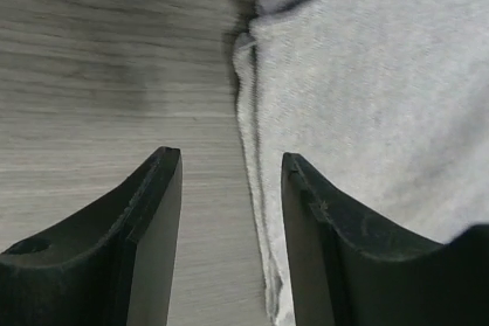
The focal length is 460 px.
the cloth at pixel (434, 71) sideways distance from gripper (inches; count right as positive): +3.8
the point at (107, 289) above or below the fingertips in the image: below
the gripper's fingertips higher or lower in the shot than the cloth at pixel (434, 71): lower
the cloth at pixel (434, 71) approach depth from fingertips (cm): 6.6
